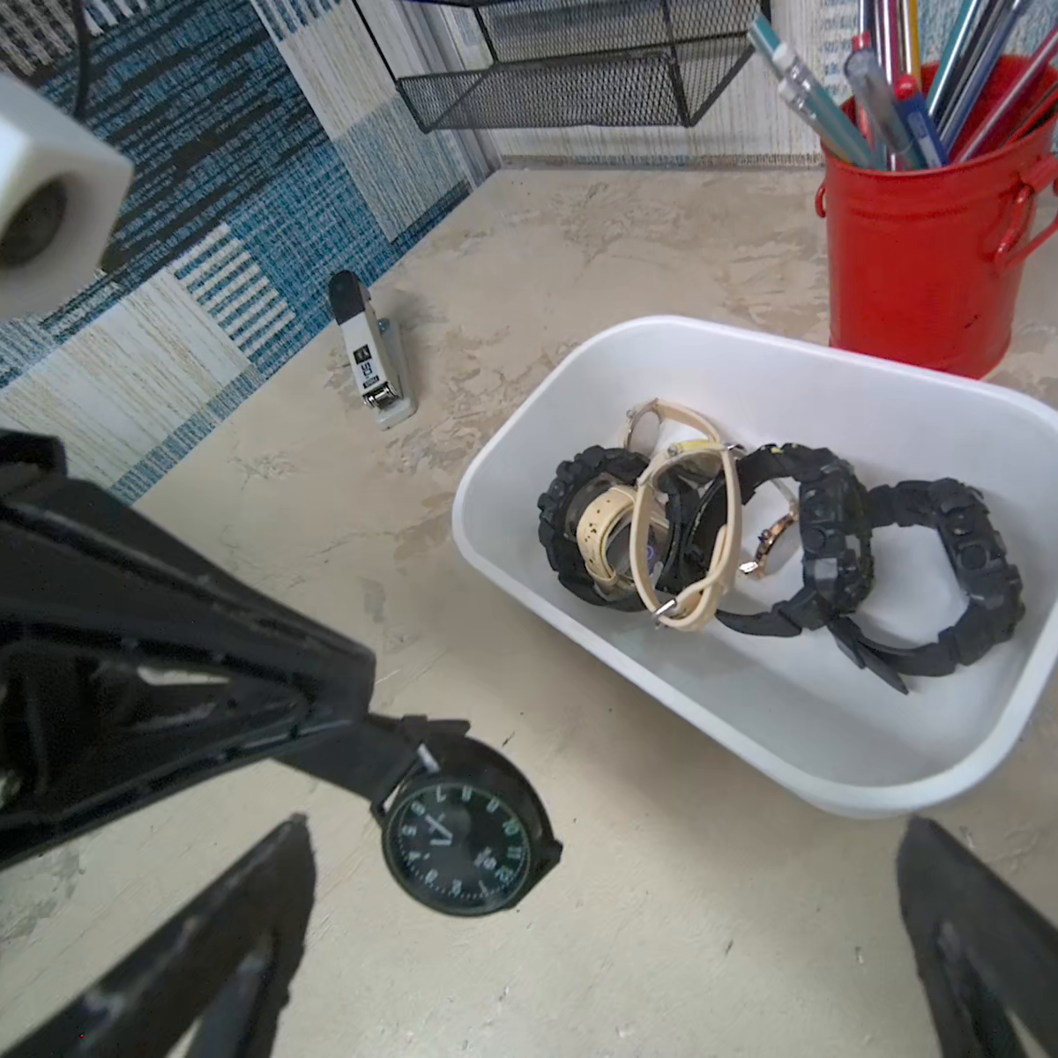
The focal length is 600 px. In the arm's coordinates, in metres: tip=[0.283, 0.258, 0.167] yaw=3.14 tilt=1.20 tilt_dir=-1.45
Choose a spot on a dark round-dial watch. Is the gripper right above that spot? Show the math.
Dark round-dial watch: at (471, 846)
Where the gripper would land: (743, 981)
Error right in the picture ≈ -0.060 m
Error up in the picture ≈ 0.022 m
Picture right, in the arm's axes = (cos(yaw), sin(yaw)) = (cos(3.14), sin(3.14)) = (-1.000, 0.002)
Picture up, in the arm's axes = (-sin(yaw), cos(yaw)) = (-0.002, -1.000)
Move = error right * picture right + error up * picture up = -0.060 * (-1.000, 0.002) + 0.022 * (-0.002, -1.000) = (0.060, -0.022) m
Target = tip + move = (0.283, 0.258) + (0.060, -0.022) = (0.343, 0.236) m
Length of the move = sqrt(0.060^2 + (-0.022)^2) = 0.064 m
Lined up (within 0.02 m)? 0.064 >= 0.02, so no
